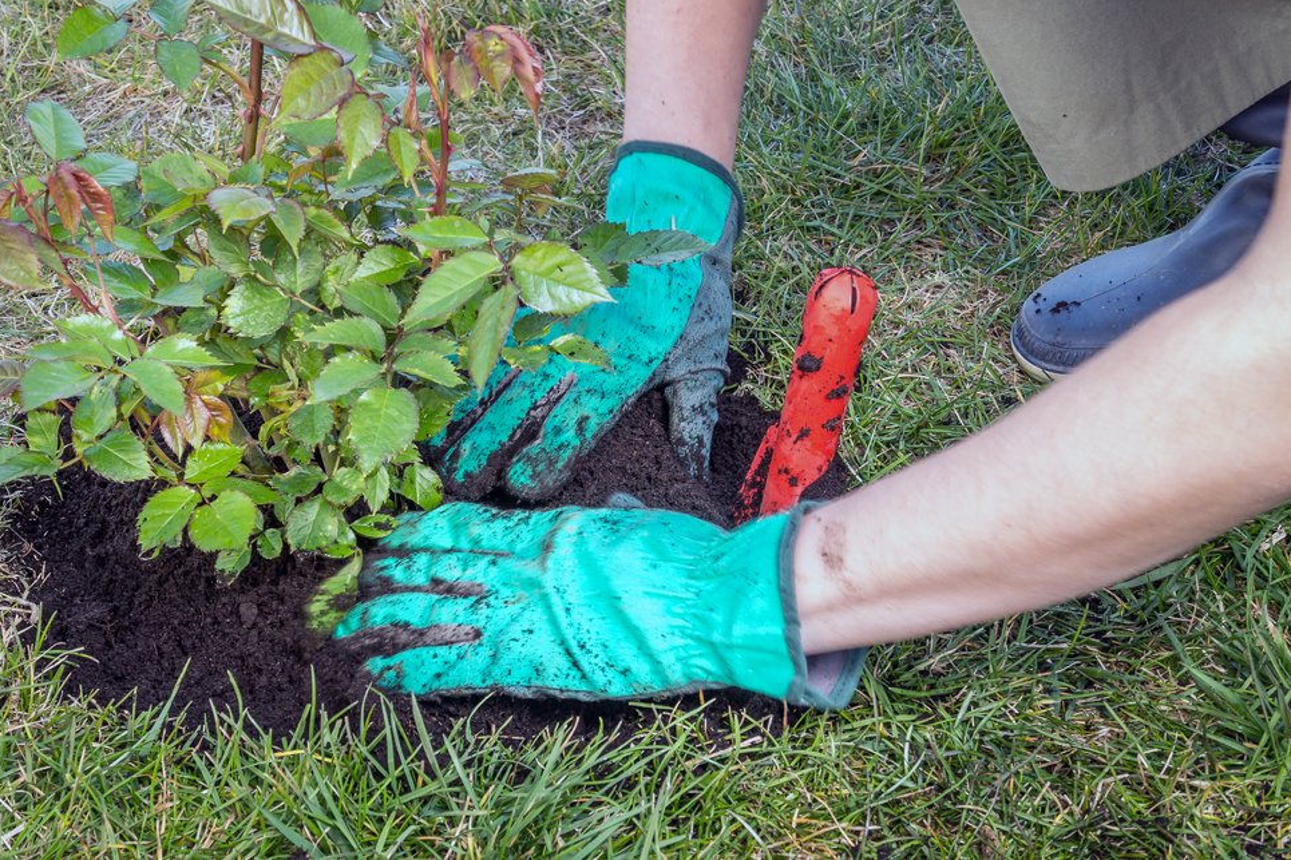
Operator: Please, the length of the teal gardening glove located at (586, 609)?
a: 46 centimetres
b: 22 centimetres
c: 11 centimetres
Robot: b
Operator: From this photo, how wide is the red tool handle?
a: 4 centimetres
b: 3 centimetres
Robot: b
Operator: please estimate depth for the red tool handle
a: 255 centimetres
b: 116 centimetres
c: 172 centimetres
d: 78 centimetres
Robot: d
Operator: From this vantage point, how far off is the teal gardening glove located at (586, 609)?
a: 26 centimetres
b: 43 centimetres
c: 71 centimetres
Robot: c
